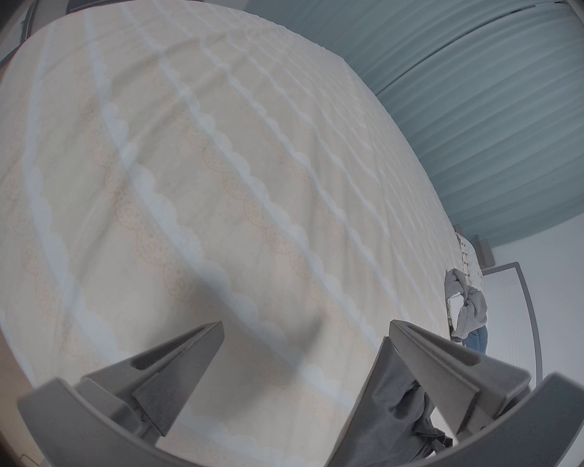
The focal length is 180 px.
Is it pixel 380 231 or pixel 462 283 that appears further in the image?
pixel 462 283

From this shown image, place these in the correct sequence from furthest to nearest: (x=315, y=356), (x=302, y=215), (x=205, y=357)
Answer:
(x=302, y=215)
(x=315, y=356)
(x=205, y=357)

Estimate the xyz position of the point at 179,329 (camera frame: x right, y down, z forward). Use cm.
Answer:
(-6.6, 5.5, 8.7)

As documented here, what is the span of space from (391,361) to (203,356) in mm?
209

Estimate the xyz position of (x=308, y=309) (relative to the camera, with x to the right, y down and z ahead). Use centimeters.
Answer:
(1.3, 6.3, 14.2)

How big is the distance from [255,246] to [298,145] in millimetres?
143

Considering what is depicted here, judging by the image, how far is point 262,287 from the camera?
0.127 m

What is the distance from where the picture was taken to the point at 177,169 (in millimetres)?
117

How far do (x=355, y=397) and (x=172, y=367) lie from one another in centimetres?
18.2

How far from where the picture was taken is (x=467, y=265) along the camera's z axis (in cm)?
82.0

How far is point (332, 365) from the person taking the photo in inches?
5.34

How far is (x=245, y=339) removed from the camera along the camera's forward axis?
0.349ft

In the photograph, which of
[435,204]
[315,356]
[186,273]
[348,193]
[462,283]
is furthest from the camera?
[435,204]

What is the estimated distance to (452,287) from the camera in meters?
0.417

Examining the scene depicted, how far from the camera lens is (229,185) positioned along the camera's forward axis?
139 mm

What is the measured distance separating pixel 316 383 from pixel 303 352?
33 millimetres

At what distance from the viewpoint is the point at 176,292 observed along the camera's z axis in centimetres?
9.3

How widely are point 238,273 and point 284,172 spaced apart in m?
0.111

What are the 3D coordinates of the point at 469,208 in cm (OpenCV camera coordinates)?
(149.3, -22.8, 109.7)

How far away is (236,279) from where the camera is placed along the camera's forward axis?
0.389ft

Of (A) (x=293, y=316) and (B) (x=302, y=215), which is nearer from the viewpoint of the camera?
(A) (x=293, y=316)

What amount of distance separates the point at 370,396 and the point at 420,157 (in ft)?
5.160
